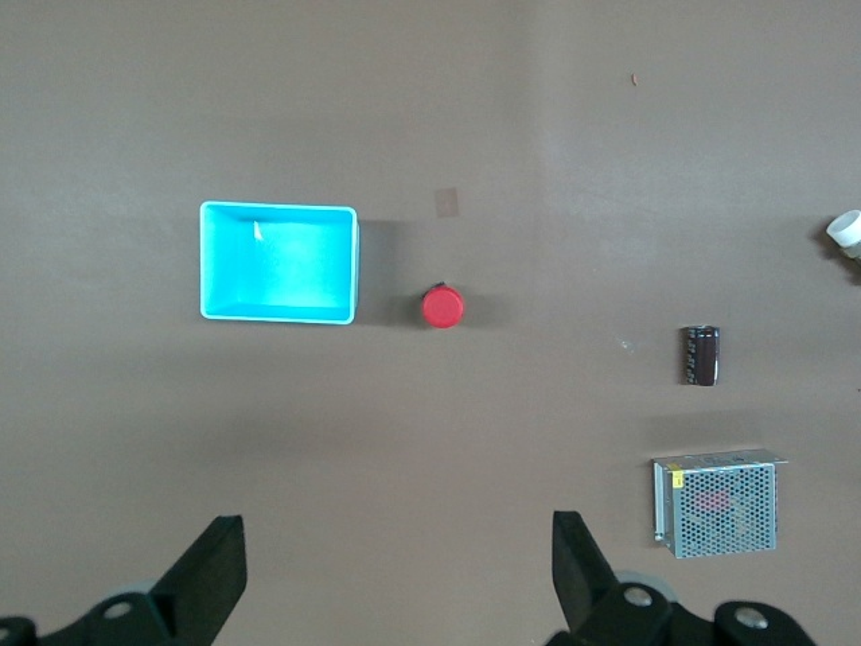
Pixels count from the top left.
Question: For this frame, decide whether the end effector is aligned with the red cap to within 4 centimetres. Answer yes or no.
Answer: no

